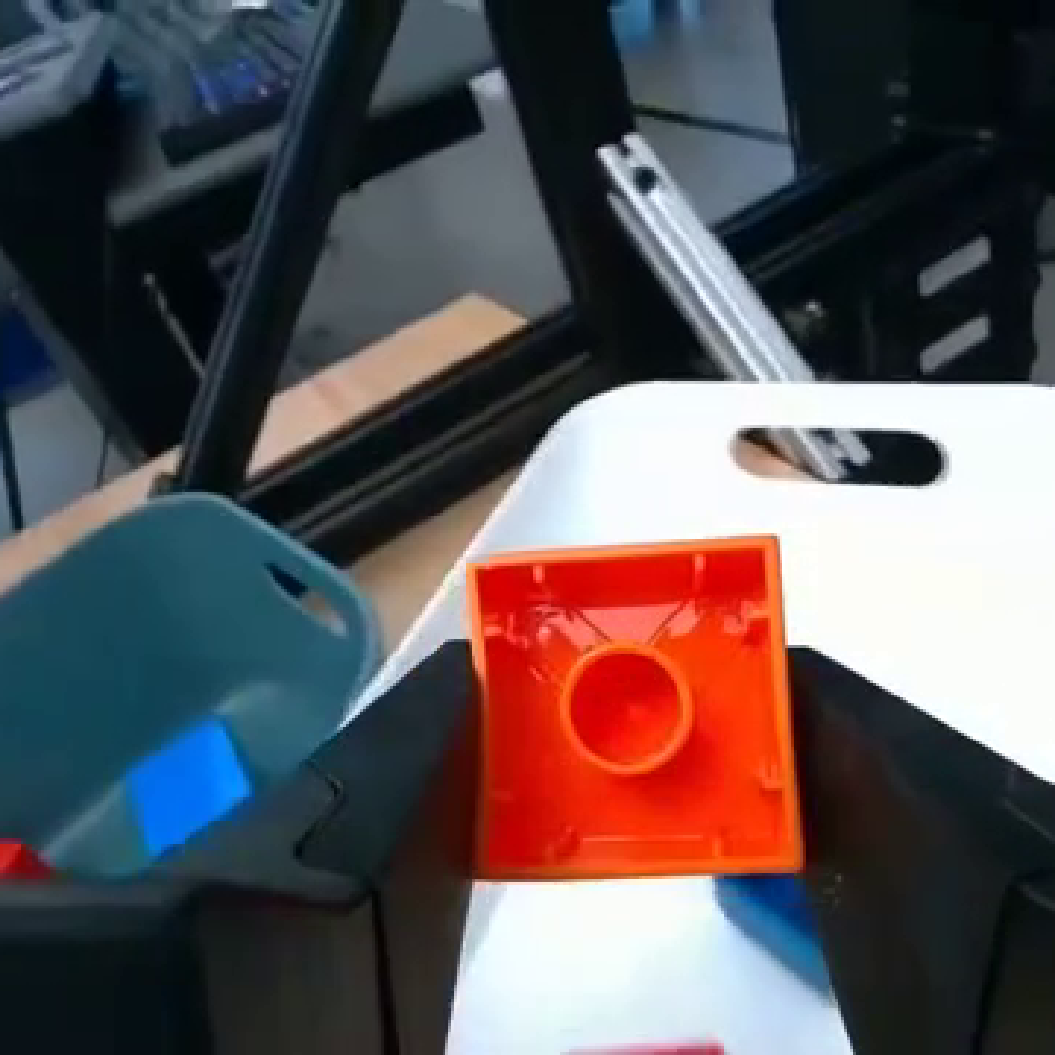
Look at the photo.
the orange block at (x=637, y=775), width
2.9 centimetres
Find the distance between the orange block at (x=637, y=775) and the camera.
8.3 centimetres
